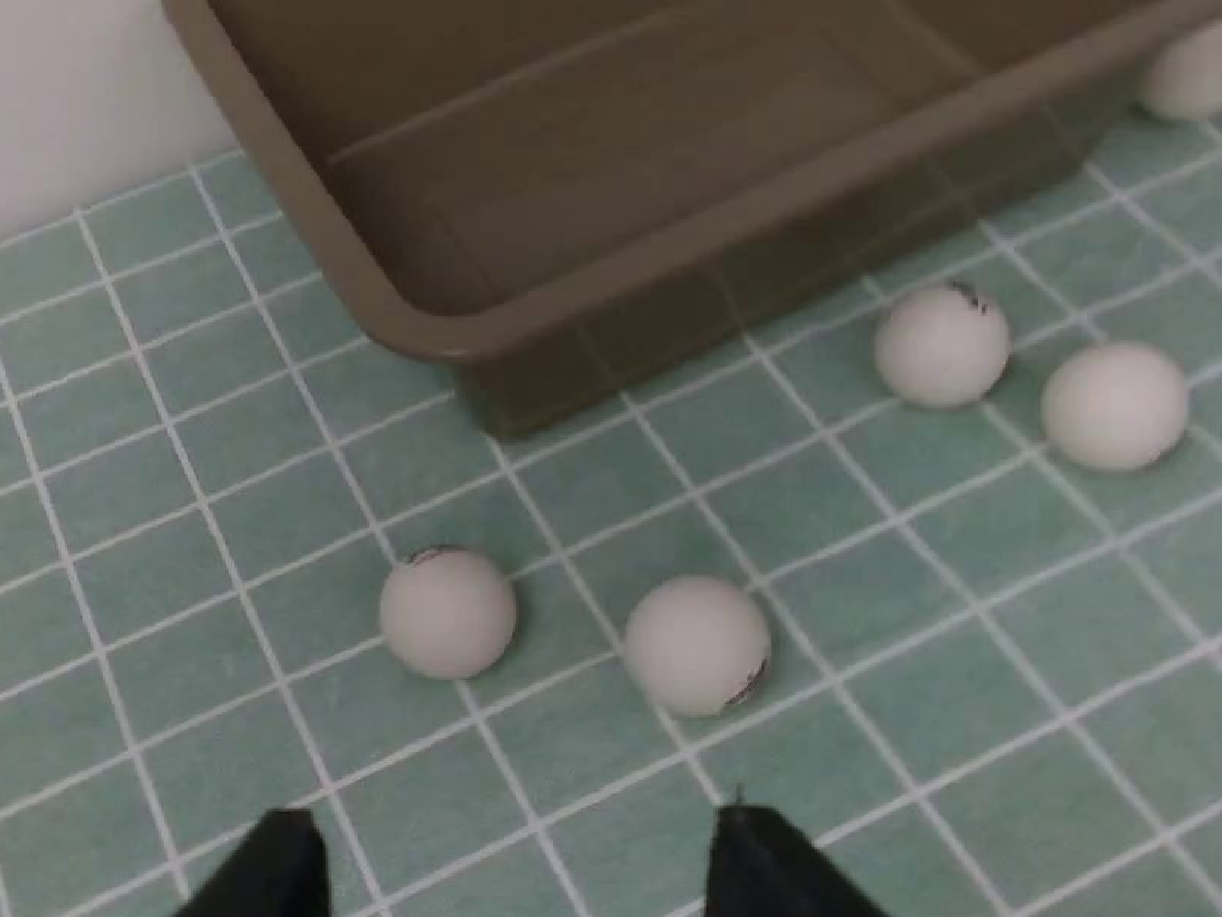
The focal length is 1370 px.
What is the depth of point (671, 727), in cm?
40.1
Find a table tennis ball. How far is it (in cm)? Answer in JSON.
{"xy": [941, 346], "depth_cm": 43.9}
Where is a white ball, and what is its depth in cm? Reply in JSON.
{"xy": [699, 632], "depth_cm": 38.8}
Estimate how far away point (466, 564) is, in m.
0.410
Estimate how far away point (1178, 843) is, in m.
0.371
